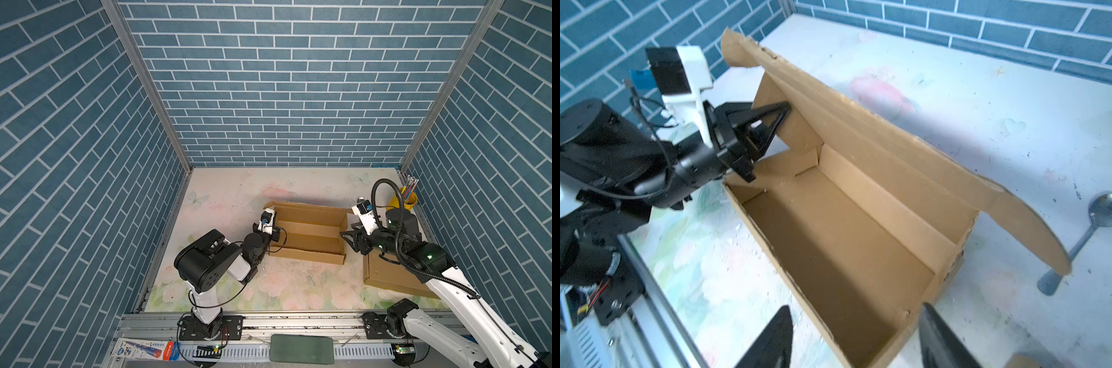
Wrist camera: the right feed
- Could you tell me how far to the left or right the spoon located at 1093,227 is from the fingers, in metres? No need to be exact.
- right by 0.32 metres
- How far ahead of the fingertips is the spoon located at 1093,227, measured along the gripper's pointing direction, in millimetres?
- 177 millimetres
